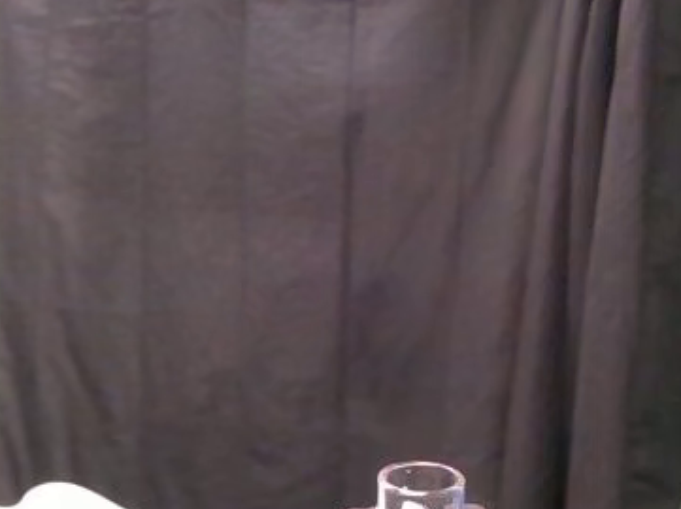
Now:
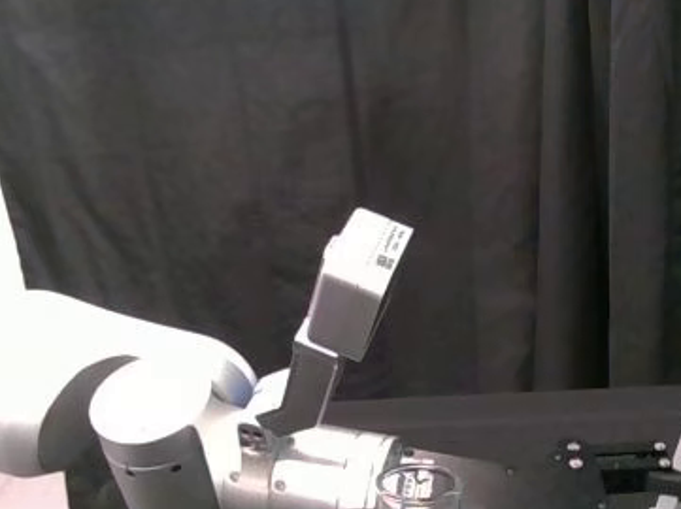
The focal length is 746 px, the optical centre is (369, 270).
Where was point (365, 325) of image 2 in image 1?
out of view
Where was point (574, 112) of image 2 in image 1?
[548, 349]
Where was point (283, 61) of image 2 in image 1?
[287, 256]
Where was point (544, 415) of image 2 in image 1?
out of view
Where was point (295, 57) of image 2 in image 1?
[298, 255]
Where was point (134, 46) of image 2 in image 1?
[152, 220]
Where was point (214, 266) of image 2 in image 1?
[186, 437]
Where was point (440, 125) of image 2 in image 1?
[422, 336]
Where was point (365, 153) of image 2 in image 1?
[349, 351]
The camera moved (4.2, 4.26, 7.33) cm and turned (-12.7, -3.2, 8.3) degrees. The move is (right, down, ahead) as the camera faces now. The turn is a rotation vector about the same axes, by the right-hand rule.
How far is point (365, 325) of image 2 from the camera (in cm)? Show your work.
Match in image 1: out of view, so can't triangulate
Estimated depth ~ 26.4 cm
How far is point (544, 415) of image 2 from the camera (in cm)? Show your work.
Match in image 1: out of view, so can't triangulate
Estimated depth ~ 65.6 cm
